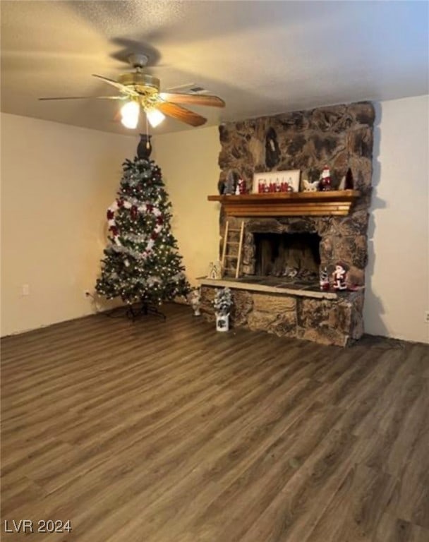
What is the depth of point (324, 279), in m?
4.105
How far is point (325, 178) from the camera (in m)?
4.203
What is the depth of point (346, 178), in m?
4.062
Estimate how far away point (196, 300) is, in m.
5.070
